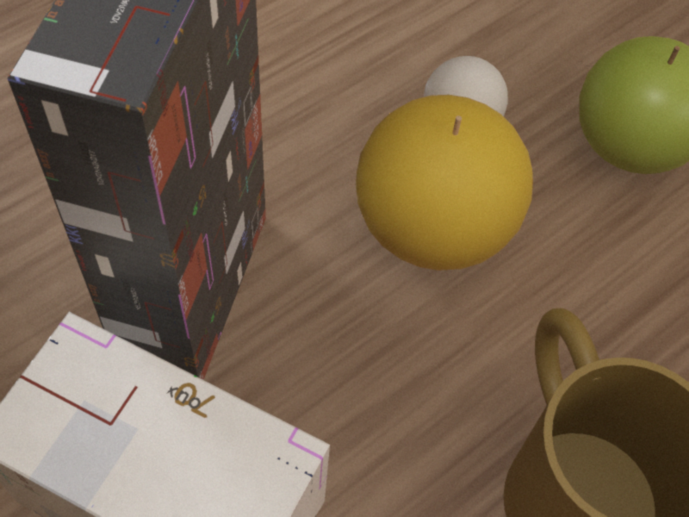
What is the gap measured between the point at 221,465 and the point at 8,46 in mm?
299

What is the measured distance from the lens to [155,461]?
340 mm

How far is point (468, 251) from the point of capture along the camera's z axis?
16.65 inches

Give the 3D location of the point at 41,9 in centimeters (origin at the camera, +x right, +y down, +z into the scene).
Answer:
(-16.9, -13.9, 54.0)

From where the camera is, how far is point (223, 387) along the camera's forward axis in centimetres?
43.1

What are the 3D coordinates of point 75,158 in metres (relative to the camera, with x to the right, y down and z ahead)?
(-0.082, -0.030, 0.294)

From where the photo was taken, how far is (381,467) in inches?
16.37

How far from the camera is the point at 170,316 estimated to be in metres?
0.373

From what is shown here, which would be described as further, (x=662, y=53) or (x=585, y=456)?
(x=662, y=53)

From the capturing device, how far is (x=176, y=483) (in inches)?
13.23

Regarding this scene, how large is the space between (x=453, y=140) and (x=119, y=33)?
0.578 feet

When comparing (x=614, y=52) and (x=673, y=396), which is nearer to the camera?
(x=673, y=396)

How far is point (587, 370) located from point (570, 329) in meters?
0.024

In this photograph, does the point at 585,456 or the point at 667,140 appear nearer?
the point at 585,456

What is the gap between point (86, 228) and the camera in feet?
1.084

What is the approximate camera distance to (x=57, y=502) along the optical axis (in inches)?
13.67

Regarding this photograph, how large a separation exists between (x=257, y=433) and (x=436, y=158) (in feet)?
0.465

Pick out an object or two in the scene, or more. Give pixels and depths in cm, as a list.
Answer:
- box (152, 159): 28.2 cm
- mug (601, 434): 41.9 cm
